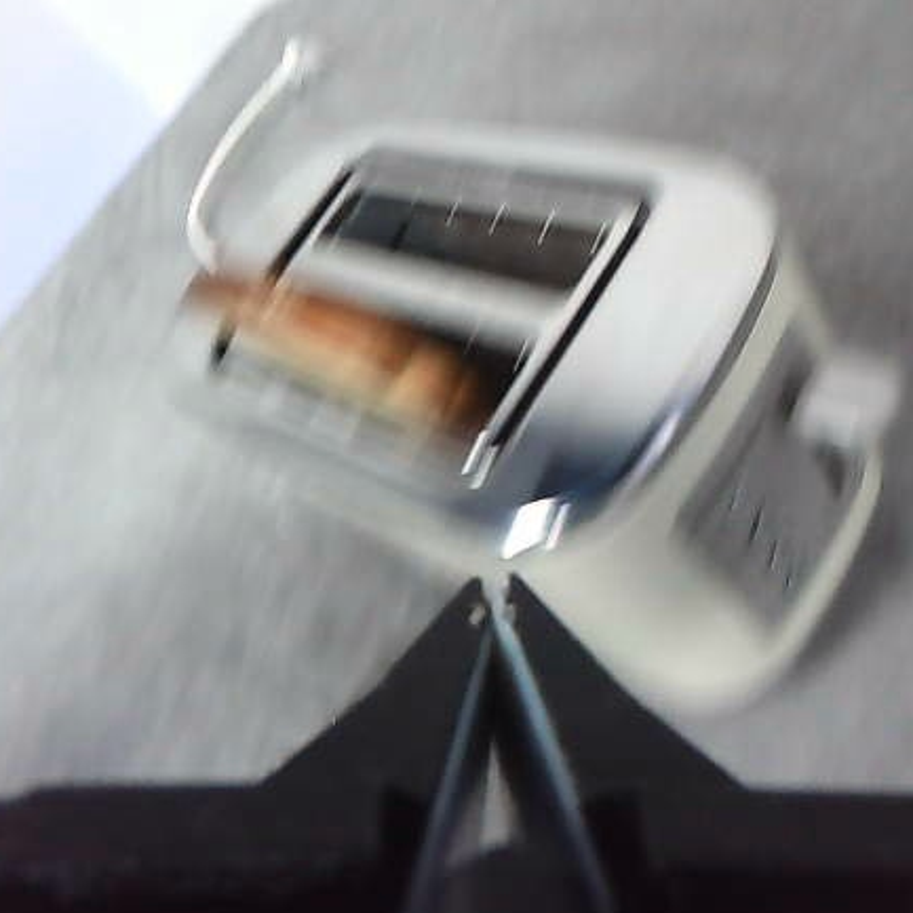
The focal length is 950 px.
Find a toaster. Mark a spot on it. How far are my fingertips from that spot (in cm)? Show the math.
Where the fingertips would meet: pixel (503, 646), depth: about 12.3 cm
Toaster: pixel (669, 458), depth: about 25.9 cm
Forward = object depth - fingertip depth = 25.9 - 12.3 = 13.6 cm
Right of the fingertips: about 4.6 cm
Down from the fingertips: about -1.9 cm
Straight-line distance = sqrt(forward^2 + right^2 + down^2) = sqrt(13.6^2 + 4.6^2 + (-1.9)^2) = 14.5 cm
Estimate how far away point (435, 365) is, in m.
0.303
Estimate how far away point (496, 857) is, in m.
0.213
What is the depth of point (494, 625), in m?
0.112
